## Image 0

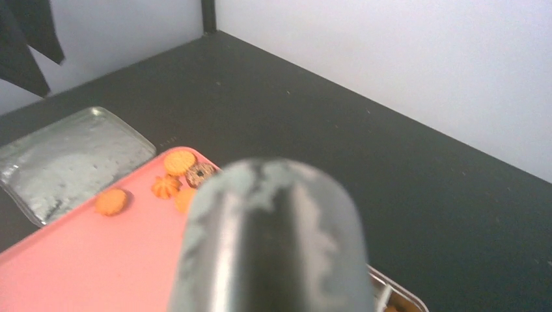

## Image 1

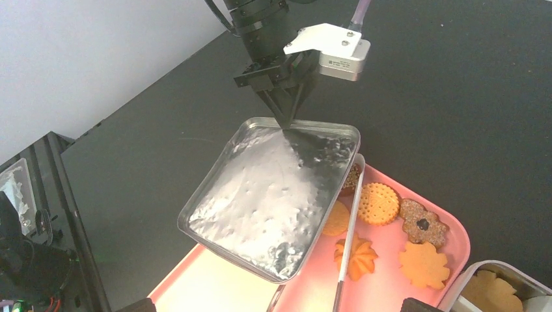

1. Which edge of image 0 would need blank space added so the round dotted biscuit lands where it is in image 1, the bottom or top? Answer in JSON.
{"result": "top"}
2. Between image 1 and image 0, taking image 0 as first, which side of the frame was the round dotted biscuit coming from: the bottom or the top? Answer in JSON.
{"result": "the top"}
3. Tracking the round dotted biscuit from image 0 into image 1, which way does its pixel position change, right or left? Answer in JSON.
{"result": "right"}
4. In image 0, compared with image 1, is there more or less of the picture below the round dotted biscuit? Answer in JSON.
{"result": "more"}
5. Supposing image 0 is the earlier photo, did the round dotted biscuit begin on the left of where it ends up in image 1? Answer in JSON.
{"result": "yes"}
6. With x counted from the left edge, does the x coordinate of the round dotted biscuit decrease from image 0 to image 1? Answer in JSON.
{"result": "no"}
